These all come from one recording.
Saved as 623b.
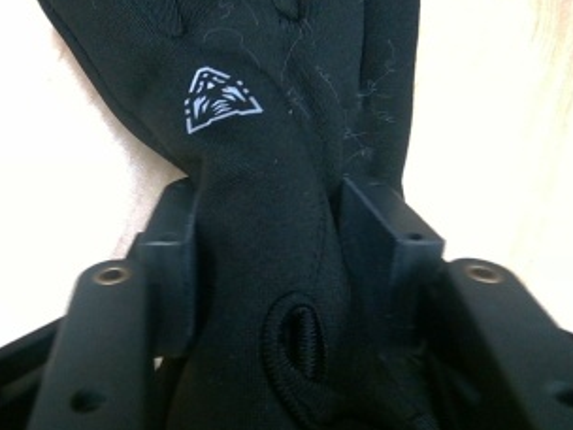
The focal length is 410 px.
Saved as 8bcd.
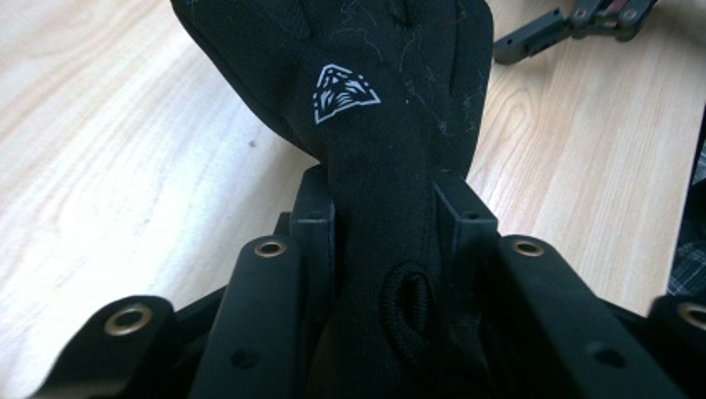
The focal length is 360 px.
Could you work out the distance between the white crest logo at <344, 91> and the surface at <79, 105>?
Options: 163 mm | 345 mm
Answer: 163 mm
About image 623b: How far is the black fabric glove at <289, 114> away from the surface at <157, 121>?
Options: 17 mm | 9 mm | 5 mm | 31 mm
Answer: 31 mm
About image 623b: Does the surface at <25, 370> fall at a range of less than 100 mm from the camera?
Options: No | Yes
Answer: Yes
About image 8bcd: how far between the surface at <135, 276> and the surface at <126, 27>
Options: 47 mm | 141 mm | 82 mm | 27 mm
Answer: 141 mm
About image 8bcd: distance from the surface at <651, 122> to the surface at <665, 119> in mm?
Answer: 12 mm
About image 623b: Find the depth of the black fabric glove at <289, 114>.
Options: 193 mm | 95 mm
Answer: 95 mm
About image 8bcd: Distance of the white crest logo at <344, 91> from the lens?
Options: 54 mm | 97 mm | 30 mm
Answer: 97 mm
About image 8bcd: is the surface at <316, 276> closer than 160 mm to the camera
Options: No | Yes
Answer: Yes
